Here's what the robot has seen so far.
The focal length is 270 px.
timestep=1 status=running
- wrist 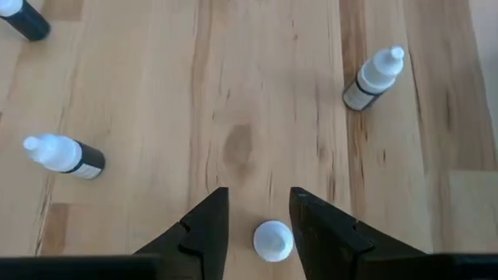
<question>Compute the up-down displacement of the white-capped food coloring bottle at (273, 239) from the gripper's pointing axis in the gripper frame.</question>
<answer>down 2.9 centimetres</answer>
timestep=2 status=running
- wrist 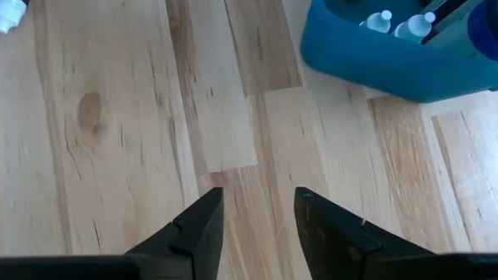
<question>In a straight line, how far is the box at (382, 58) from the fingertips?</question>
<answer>11.5 centimetres</answer>
